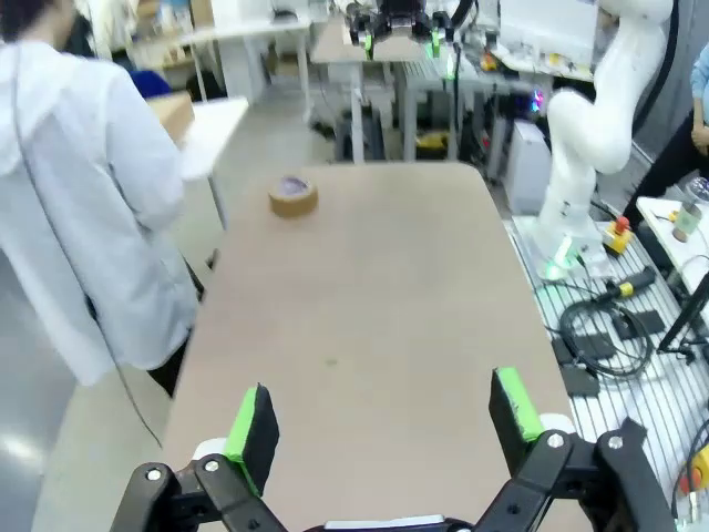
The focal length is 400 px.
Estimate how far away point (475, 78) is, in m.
1.984
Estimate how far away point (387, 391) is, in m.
0.558
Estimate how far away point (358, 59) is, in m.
1.826
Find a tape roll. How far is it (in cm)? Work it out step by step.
Position in the image: (294, 196)
Edge pixels: (270, 197), (317, 197)
Span in pixels = 317 − 270 = 47 px
Real span ≈ 10.0 cm
Depth = focal length × real span / span in pixels = 400 × 10.0 / 47 = 85.1 cm
